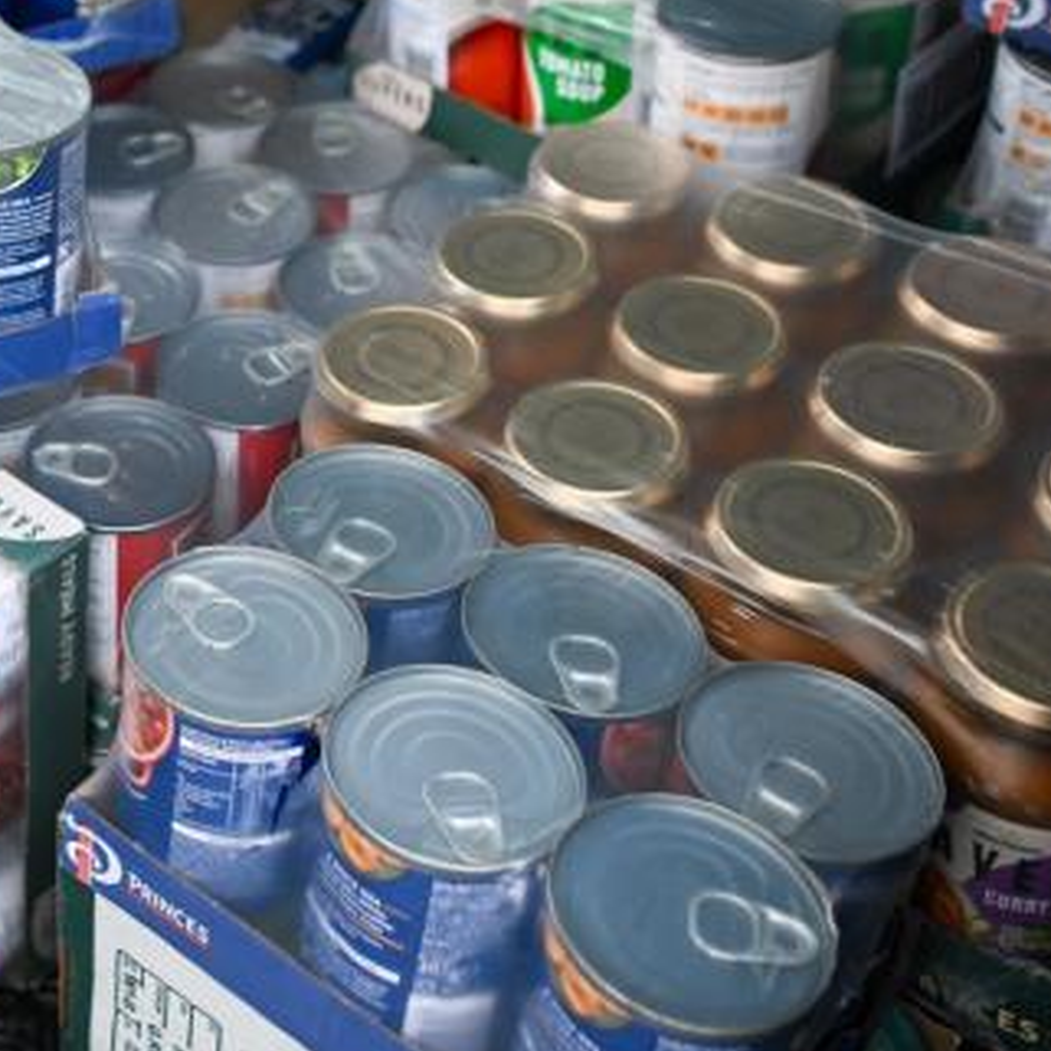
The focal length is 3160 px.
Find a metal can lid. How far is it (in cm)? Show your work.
Pixel: (692, 918)
Endpoints: (558, 856), (826, 983)
Span in the image = √((826 - 558)² + (983 - 856)²) = 297 px
Real span ≈ 7.3 cm
Distance = focal length × real span / span in the image = 3160 × 7.3 / 297 = 77.7 cm
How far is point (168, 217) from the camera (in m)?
1.13
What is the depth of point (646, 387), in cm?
96.0
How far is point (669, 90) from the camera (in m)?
1.09
